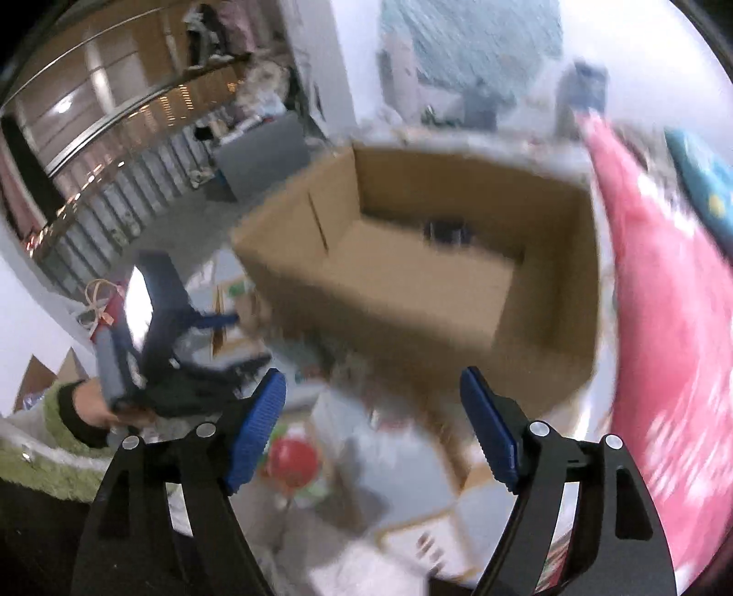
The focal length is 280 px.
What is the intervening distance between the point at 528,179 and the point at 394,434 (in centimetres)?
29.1

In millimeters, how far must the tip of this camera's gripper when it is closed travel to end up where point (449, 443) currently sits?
119

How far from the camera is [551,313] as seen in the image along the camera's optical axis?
9.25 inches

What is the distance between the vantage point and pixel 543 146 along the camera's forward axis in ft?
1.574

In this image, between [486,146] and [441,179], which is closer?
[441,179]

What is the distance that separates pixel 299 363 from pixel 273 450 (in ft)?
0.304

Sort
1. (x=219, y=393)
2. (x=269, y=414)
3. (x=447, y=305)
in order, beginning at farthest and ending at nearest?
(x=447, y=305)
(x=219, y=393)
(x=269, y=414)

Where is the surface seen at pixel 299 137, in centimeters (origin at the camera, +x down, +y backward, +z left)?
(-106.1, -147.7, 45.7)

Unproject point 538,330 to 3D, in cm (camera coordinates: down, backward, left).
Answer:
(2.4, -23.0, -15.8)

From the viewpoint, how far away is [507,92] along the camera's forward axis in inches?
54.20

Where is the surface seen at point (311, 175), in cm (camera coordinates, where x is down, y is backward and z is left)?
(-14.8, -28.6, 6.8)

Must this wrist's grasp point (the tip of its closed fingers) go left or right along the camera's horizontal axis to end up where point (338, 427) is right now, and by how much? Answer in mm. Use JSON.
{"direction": "left", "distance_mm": 30}

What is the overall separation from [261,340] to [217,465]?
0.246 m

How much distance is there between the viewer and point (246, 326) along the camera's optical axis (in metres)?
0.310

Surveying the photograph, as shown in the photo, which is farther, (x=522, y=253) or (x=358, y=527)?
(x=522, y=253)

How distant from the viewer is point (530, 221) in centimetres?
28.0

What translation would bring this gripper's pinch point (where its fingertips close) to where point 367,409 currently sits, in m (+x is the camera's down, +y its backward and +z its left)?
(0.054, -0.100, 0.005)

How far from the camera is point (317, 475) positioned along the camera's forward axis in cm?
20.1

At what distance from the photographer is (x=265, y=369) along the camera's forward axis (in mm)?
268

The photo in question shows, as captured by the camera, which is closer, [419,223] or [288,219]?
[288,219]

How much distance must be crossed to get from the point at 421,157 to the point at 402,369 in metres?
0.256

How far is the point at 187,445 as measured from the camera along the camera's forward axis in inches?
2.52

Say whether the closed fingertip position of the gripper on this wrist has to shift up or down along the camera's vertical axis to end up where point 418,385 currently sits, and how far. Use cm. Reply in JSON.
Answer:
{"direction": "down", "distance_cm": 3.3}

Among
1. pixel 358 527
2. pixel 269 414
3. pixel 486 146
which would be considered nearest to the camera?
pixel 269 414

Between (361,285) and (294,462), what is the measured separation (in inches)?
7.82

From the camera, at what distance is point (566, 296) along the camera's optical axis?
20.4 cm

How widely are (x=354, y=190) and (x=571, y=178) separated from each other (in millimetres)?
278
